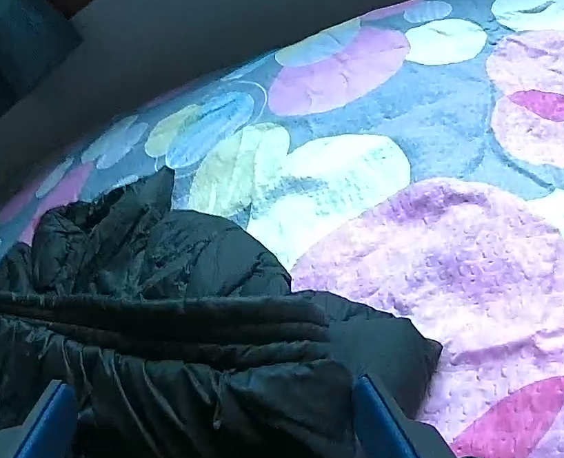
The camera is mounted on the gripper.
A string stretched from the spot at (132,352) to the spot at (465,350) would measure 13.6 centimetres.
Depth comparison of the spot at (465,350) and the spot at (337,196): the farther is the spot at (337,196).
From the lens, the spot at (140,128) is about 53.1 centimetres away.
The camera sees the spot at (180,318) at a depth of 14.7 centimetres.
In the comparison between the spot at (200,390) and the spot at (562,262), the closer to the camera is the spot at (200,390).
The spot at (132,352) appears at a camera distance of 15.3 centimetres.
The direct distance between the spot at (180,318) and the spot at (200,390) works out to 2.8 centimetres.
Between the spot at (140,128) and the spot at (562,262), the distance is 50.6 centimetres.
